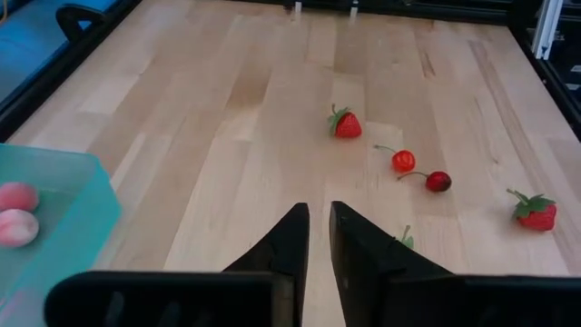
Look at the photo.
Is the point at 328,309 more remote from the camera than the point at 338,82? no
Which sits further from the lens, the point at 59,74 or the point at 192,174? point at 59,74
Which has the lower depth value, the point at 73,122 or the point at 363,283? point at 363,283
